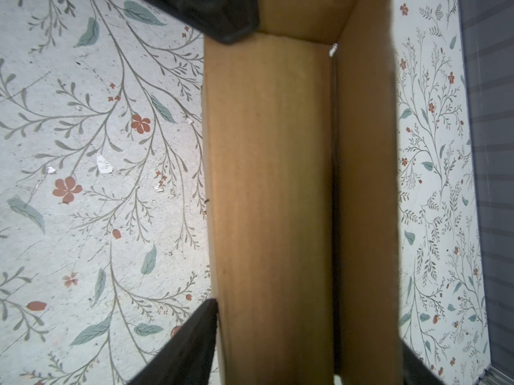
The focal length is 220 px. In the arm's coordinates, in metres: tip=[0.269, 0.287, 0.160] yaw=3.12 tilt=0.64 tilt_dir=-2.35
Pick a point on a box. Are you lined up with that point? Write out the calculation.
Box: pixel (299, 114)
Going straight down, the gripper lands at: (290, 312)
Error right in the image ≈ -0.004 m
Error up in the image ≈ 0.078 m
Image right, in the arm's axes = (cos(yaw), sin(yaw)) = (cos(3.12), sin(3.12)) = (-1.000, 0.022)
Image up, in the arm's axes = (-sin(yaw), cos(yaw)) = (-0.022, -1.000)
Move = error right * image right + error up * image up = -0.004 * (-1.000, 0.022) + 0.078 * (-0.022, -1.000) = (0.002, -0.078) m
Target = tip + move = (0.269, 0.287) + (0.002, -0.078) = (0.271, 0.209) m
Length of the move = sqrt(0.002^2 + (-0.078)^2) = 0.078 m
Lined up (within 0.02 m)? 0.078 >= 0.02, so no
